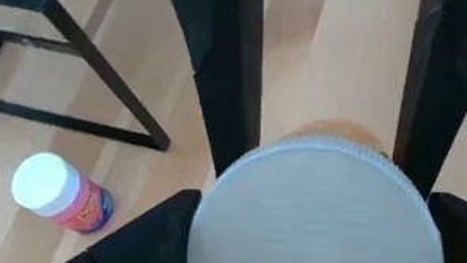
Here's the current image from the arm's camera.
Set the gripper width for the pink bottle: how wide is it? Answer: 3.5 cm
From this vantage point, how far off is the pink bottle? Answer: 32.2 cm
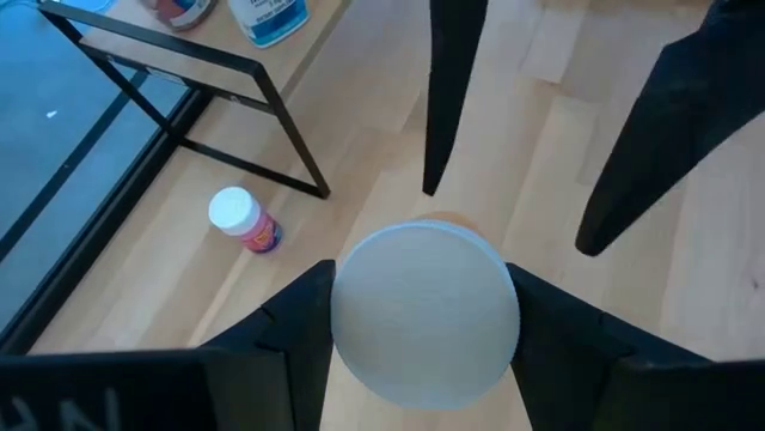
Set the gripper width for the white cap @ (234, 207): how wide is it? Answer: 4.1 cm
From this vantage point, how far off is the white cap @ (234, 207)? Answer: 32.2 cm
